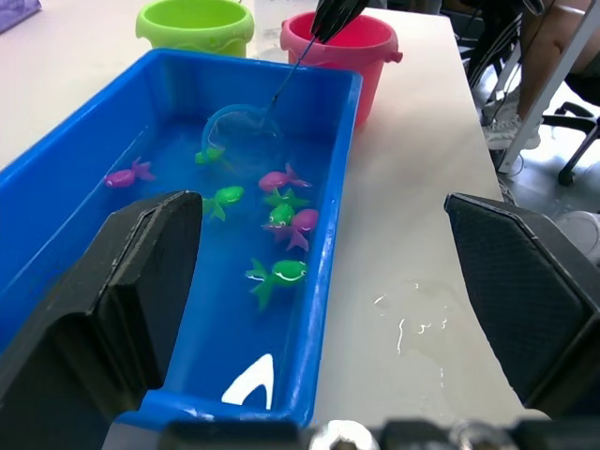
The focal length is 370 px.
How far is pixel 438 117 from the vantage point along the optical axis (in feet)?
1.354

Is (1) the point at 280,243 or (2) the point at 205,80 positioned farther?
(2) the point at 205,80

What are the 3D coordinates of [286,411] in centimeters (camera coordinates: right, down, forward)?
(-0.4, 6.7, 13.0)

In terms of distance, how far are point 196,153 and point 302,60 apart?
0.121m

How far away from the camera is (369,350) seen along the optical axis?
208 millimetres

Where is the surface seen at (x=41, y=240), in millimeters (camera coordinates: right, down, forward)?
(-156, 11, 221)

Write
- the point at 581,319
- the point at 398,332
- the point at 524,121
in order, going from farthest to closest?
1. the point at 524,121
2. the point at 398,332
3. the point at 581,319

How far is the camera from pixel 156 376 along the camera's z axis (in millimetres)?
67

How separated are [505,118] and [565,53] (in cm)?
31.5

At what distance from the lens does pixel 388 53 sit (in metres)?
0.312

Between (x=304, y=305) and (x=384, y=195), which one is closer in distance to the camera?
(x=304, y=305)

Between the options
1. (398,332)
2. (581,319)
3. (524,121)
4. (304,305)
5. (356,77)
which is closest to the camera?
(581,319)

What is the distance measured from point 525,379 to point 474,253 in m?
0.028

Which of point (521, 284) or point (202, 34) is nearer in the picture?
point (521, 284)

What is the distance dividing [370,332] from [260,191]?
132 millimetres

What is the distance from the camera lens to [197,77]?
31.5cm

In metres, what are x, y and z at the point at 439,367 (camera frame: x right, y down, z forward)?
(0.080, 0.082, 0.206)

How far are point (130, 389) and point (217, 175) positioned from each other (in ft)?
0.801

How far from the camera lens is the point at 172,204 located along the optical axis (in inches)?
2.99

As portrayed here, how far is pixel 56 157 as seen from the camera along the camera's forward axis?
0.727 ft

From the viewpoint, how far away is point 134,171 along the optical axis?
0.947 feet

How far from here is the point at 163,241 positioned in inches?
2.68

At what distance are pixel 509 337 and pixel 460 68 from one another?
0.529 m
